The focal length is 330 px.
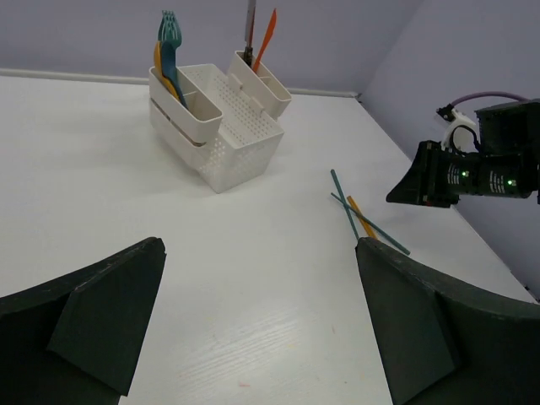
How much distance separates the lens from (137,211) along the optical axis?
461 millimetres

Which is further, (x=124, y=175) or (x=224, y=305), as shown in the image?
(x=124, y=175)

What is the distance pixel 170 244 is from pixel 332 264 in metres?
0.256

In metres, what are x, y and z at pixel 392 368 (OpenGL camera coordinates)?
(0.039, -0.053, -0.107)

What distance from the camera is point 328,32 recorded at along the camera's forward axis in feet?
2.593

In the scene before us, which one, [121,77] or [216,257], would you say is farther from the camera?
[121,77]

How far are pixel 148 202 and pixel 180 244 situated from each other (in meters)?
0.082

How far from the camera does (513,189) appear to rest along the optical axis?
0.408 meters

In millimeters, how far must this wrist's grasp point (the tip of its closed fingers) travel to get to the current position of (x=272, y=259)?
352

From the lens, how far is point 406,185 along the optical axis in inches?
20.94

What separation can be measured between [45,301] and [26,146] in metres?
0.492

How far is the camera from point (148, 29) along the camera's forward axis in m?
0.614

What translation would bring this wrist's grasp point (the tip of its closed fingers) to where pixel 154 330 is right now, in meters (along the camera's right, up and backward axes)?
(-0.127, -0.123, -0.221)

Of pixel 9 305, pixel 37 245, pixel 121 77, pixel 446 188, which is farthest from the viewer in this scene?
pixel 121 77

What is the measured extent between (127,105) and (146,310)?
1.829 feet

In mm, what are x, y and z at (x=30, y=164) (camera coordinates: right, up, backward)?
(-329, 58, -444)

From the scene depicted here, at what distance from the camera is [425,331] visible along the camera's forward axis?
0.266ft

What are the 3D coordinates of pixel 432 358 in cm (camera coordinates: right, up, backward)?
(3.8, -3.6, -7.8)

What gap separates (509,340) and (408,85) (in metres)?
0.990

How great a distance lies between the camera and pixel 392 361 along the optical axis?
0.350ft

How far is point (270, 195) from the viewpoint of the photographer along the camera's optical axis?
584 millimetres

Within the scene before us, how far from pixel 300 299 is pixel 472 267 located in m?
0.418

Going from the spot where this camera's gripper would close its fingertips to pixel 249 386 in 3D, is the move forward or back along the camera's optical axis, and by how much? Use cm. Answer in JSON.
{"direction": "forward", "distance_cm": 22.0}

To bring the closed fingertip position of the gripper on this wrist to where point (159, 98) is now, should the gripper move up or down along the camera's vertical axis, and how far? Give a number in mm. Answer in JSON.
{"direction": "up", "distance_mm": 174}

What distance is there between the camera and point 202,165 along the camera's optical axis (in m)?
0.510

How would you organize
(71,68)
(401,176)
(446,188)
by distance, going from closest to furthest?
(446,188), (71,68), (401,176)

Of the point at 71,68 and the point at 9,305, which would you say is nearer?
the point at 9,305
